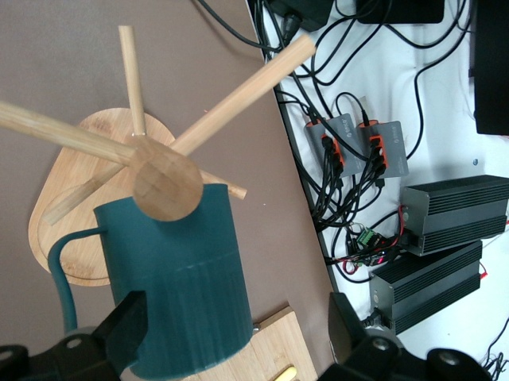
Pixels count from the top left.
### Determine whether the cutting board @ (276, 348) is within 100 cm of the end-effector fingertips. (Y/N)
Y.

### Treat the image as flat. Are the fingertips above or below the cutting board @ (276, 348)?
Above.

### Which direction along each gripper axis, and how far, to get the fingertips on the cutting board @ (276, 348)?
4.1 cm to the right, 22.2 cm down, 32.1 cm forward.

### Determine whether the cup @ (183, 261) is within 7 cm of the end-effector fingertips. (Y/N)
Y.

